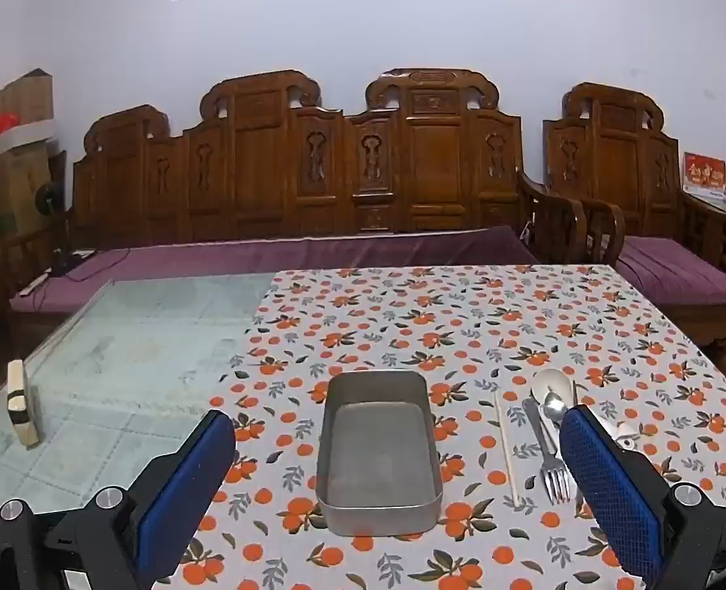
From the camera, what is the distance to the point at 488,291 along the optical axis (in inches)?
32.19

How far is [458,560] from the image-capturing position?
315 millimetres

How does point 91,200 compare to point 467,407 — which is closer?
point 467,407

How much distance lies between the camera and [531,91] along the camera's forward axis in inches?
54.92

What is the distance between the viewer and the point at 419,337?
0.673 metres

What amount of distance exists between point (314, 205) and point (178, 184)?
634 mm

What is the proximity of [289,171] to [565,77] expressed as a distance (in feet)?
4.011

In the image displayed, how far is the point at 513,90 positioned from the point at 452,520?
1581 mm

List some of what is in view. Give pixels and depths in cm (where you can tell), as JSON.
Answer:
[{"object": "single pale chopstick", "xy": [507, 452], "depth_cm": 43.0}, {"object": "orange-patterned tablecloth", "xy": [463, 325], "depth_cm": 70.4}, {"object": "small beige block", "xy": [22, 405]}, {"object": "empty rectangular metal tin", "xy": [376, 452], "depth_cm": 45.1}, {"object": "metal fork", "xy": [554, 472], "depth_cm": 38.9}, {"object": "carved wooden sofa", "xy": [332, 167], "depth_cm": 152.5}]

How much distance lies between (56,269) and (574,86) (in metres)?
2.395

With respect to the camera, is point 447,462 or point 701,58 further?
point 701,58

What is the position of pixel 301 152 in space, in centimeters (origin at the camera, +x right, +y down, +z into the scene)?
(-25.1, -56.5, 152.1)

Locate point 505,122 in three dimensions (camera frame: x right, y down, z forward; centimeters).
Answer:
(55.3, -69.1, 142.4)

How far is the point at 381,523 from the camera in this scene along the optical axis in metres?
0.338

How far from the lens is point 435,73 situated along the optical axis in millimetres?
1395

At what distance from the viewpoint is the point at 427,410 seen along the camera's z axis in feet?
1.534

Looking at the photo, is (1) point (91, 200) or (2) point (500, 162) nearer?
(2) point (500, 162)

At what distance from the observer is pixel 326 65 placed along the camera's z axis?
1.432 meters
